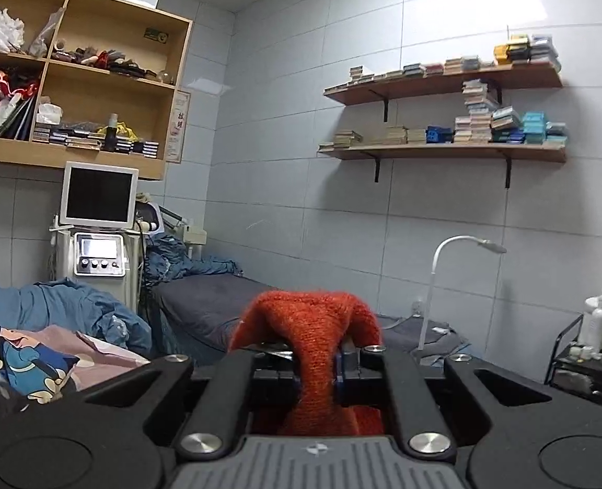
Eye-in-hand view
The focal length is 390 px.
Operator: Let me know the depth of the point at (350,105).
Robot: The camera sees the point at (350,105) at a depth of 2.014 m.
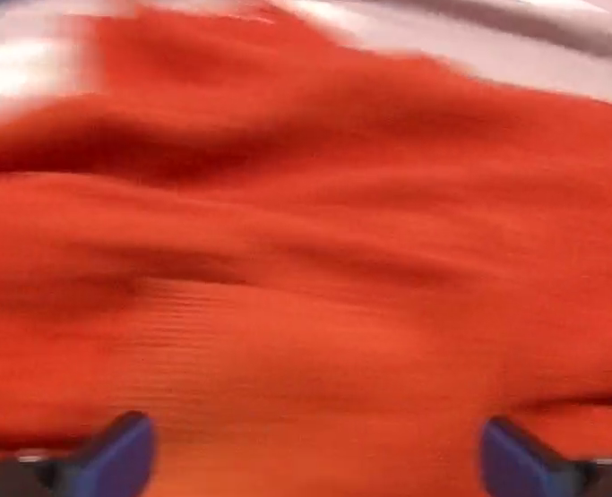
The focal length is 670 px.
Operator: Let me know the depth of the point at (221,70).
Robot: The camera sees the point at (221,70) at a depth of 0.365 m.
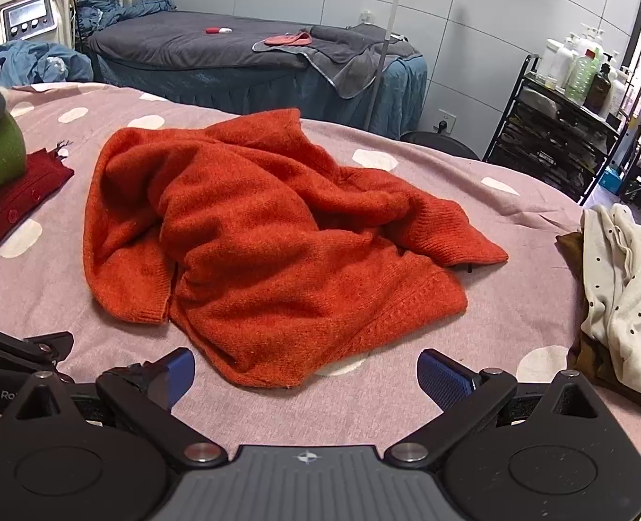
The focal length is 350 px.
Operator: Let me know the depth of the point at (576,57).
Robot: The camera sees the point at (576,57) at a depth of 0.690 m.
